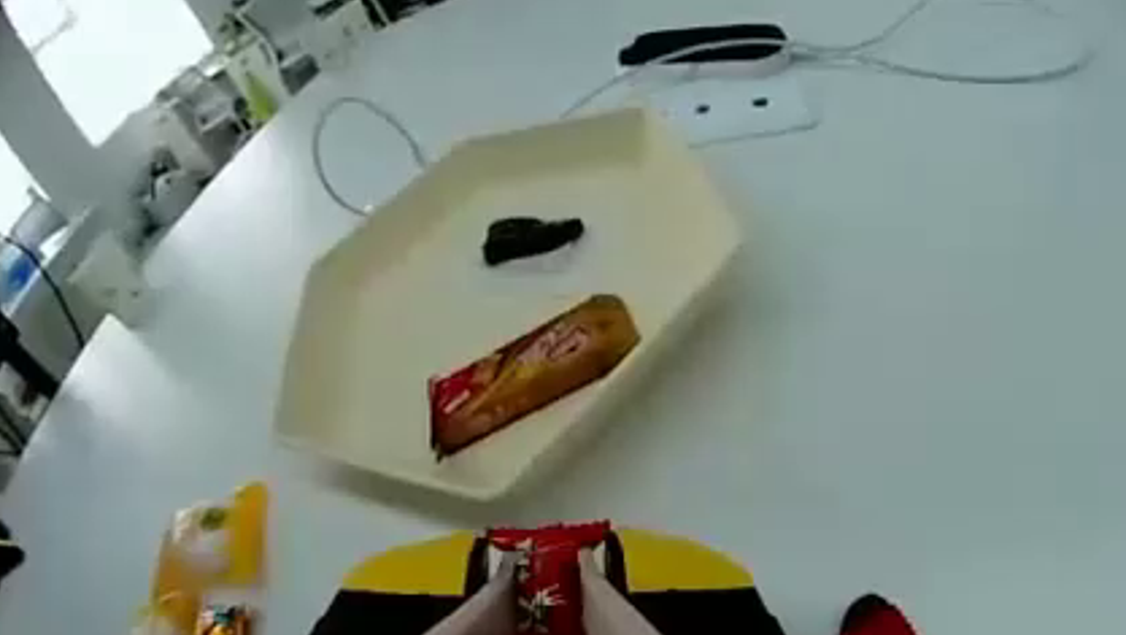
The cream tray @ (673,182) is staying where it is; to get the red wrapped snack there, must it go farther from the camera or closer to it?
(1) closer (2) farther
2
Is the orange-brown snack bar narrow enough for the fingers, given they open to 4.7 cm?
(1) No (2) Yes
2
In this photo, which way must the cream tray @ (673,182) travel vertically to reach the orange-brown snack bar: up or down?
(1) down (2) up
1
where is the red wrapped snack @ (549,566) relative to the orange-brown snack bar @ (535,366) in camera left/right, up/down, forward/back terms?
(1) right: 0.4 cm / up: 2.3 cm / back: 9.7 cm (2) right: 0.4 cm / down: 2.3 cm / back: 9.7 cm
2
